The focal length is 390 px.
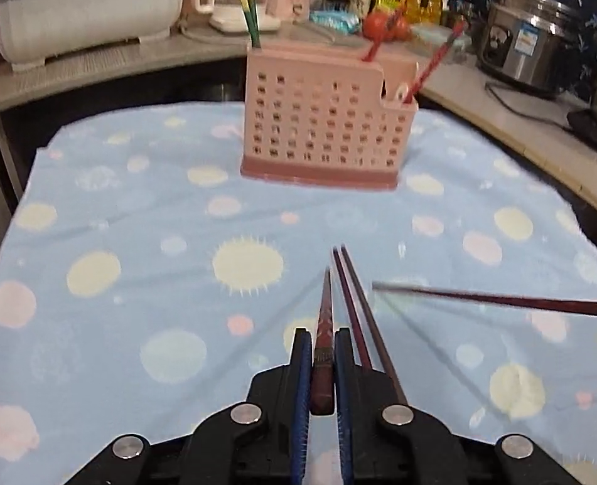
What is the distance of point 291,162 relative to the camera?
1.392 feet

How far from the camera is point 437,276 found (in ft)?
1.132

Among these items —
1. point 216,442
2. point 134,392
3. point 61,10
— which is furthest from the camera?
point 61,10

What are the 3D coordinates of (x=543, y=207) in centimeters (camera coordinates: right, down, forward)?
(34.3, -4.8, 46.1)

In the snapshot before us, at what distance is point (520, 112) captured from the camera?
66.8 centimetres

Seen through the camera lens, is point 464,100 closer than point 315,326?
No

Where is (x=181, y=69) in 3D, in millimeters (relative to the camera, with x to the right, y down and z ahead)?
(-232, -335, 677)

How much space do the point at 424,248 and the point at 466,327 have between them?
0.324 feet

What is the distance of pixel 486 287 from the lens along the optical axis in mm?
337

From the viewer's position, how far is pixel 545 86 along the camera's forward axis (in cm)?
77.0

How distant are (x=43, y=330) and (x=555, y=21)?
3.544ft

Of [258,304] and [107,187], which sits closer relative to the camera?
[258,304]

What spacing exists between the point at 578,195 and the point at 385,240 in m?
0.379

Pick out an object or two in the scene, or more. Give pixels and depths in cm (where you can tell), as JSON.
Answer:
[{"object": "patterned chopstick", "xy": [325, 334]}, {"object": "pink perforated holder", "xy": [322, 120], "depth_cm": 39.0}, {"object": "grey dish bin", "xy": [83, 1], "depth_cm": 51.6}, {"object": "blue spotted cloth", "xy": [121, 233], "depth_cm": 34.7}]

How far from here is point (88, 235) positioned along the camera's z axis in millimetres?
338

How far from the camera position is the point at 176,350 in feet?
0.866

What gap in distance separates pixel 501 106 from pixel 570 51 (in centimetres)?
32.9

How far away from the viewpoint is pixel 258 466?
0.064 meters
